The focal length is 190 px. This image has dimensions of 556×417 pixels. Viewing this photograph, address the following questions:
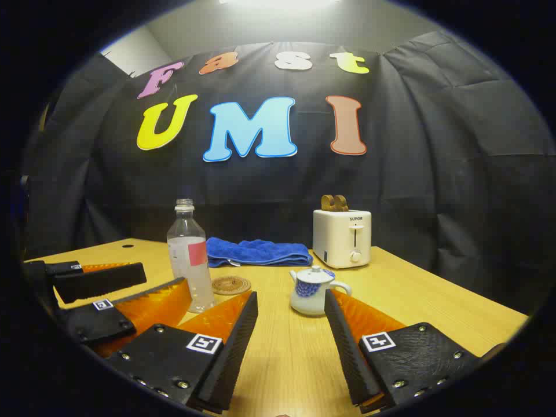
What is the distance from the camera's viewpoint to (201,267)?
24.1cm

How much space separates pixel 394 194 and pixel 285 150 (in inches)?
17.80

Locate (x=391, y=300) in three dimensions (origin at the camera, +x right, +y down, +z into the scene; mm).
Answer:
(194, 182, 239)

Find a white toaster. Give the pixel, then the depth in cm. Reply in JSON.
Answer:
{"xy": [342, 237], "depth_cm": 42.3}

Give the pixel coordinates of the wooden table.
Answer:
(288, 359)

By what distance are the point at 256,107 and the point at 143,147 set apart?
522 millimetres

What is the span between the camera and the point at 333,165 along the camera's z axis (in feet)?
2.085

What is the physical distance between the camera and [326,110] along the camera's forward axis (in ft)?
2.099

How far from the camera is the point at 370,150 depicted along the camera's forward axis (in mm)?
641

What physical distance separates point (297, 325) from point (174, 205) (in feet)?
2.070

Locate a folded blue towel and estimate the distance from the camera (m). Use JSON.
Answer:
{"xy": [258, 252], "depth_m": 0.498}

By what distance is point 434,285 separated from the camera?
245 mm

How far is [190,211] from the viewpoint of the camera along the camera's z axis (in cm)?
24.8

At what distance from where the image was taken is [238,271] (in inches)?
16.96

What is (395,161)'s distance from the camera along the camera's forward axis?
0.616 m

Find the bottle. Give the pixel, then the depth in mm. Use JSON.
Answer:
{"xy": [189, 255], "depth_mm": 230}

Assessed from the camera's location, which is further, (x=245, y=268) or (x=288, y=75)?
(x=288, y=75)

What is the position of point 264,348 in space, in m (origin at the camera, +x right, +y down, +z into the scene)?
(-0.020, 0.194, 0.163)

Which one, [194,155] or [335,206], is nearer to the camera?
[335,206]

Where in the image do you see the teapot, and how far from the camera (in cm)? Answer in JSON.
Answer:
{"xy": [313, 291], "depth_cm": 24.3}

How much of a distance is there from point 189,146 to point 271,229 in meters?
0.482
